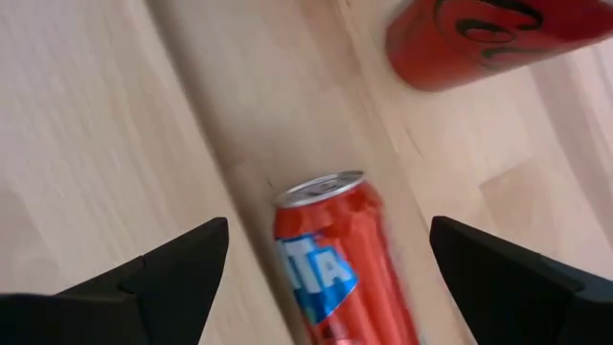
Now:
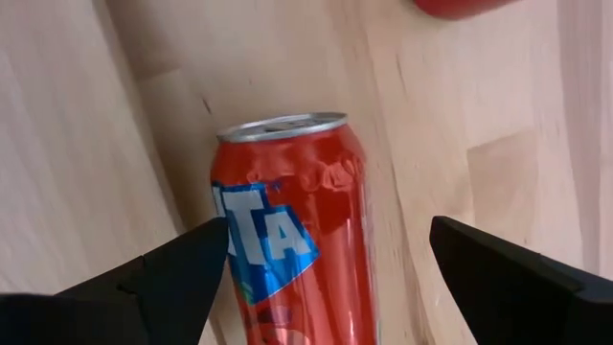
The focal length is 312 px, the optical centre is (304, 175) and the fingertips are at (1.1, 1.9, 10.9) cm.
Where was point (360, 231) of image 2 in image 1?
[388, 258]
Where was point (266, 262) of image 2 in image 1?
[321, 289]
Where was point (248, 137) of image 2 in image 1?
[297, 202]
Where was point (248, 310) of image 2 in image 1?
[313, 330]
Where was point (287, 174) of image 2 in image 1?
[328, 224]
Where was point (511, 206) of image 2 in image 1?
[532, 226]
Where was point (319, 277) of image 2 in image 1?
[362, 295]
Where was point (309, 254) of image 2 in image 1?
[352, 279]
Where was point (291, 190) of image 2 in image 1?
[332, 235]
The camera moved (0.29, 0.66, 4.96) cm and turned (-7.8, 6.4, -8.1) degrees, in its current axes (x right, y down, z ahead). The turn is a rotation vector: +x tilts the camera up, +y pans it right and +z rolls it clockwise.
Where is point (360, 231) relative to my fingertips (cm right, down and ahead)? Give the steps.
Same point in image 1: (388, 258)
Lens distortion: too large to triangulate
Depth by eye ≈ 12.0 cm
Right of the camera = (x - centre x) * depth / focal length = (360 - 304) * 12.0 / 312 = 2.2 cm
Down from the camera = (y - centre y) * depth / focal length = (231 - 175) * 12.0 / 312 = 2.2 cm
Offset = (right, down, depth) - fingertips = (2.2, 2.2, 12.0) - (1.1, 1.9, 10.9) = (1.1, 0.3, 1.1) cm
Is that point where the fingertips would close? maybe
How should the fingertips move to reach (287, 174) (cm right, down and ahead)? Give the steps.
Same point in image 1: (328, 224)
Lens distortion: small, but the shift is too small to rely on once the turn is undone
Depth by eye ≈ 10.1 cm
Right of the camera = (x - centre x) * depth / focal length = (287 - 304) * 10.1 / 312 = -0.6 cm
Down from the camera = (y - centre y) * depth / focal length = (174 - 175) * 10.1 / 312 = 0.0 cm
Offset = (right, down, depth) - fingertips = (-0.6, 0.0, 10.1) - (1.1, 1.9, 10.9) = (-1.7, -1.9, -0.8) cm
Is that point where the fingertips would close? no
